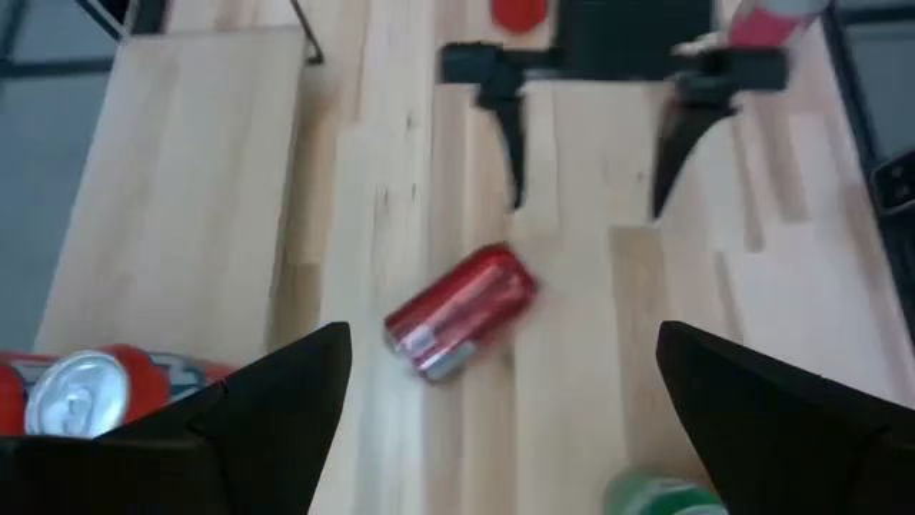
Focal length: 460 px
Query: For alignment with the green can at (684,495), would you move the gripper left or right?
Result: Right
Query: For alignment with the cola can at (23,366), would you move the gripper left or right?
Result: Left
Query: How far ahead of the fingertips, in the direction they point, is the green can at (684,495)?
Result: 9.3 cm
Query: which way in the cam pic up or down so the jaws face the cola can at (23,366)
Result: Down
Query: How far should I advance the hand so its fingertips are level with the cola can at (23,366)?
Result: 12.5 cm
Query: Robot, how far up or down in your own frame do you need to shift to line up with the green can at (684,495)?
Result: Down: 14.8 cm
